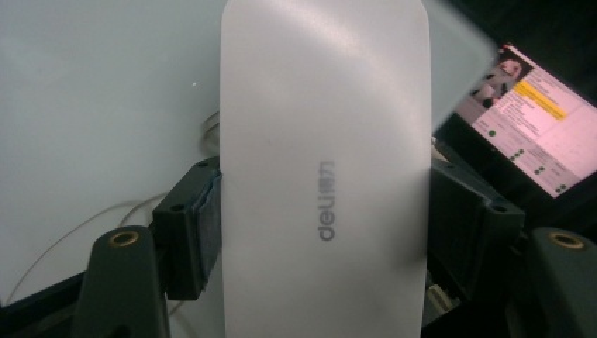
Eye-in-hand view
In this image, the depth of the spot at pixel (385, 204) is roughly 0.090 m.
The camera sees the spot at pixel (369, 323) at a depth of 0.093 m.
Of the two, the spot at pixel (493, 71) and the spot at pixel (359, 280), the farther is the spot at pixel (493, 71).
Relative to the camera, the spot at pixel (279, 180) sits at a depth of 0.090 m.
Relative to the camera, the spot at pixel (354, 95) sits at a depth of 0.088 m.
